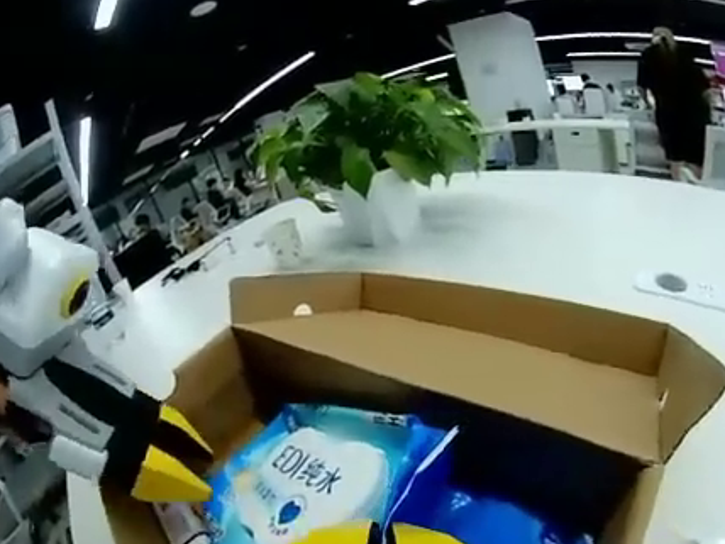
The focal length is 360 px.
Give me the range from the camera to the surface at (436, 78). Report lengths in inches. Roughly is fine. 205 in.
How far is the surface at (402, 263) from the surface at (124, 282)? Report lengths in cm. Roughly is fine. 113 cm.
